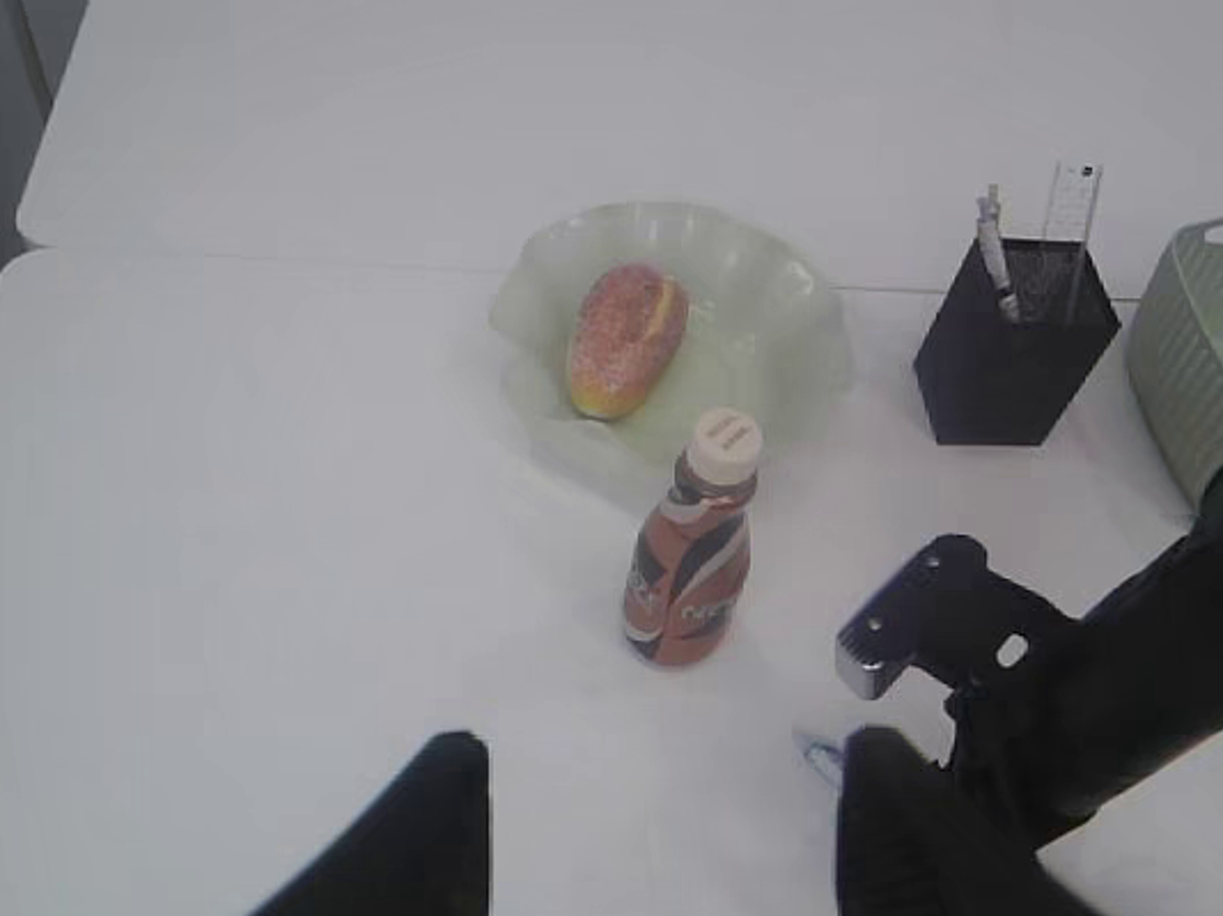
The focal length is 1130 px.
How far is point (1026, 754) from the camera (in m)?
0.447
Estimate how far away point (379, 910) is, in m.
0.083
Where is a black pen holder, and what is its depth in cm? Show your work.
Pixel: (999, 379)
Opposite edges: (967, 445), (1064, 245)
Apparent size = √((1064 − 967)² + (445 − 245)²) = 222 px
Real size ≈ 13.1 cm
Distance from the camera = focal length × real size / apparent size = 1130 × 13.1 / 222 = 66.7 cm
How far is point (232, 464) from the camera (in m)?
0.638
